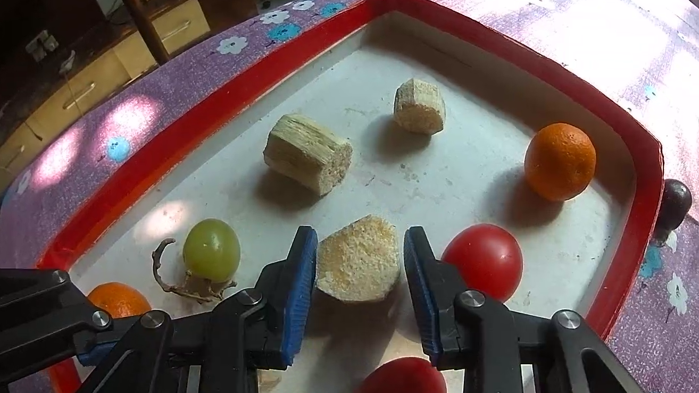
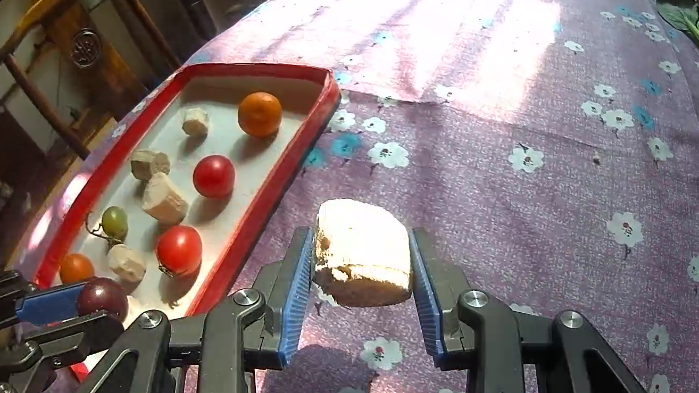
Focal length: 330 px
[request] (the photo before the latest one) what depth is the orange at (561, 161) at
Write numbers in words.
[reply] one hundred twenty millimetres
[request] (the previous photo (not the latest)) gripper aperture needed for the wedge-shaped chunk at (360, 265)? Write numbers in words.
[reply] twenty-eight millimetres
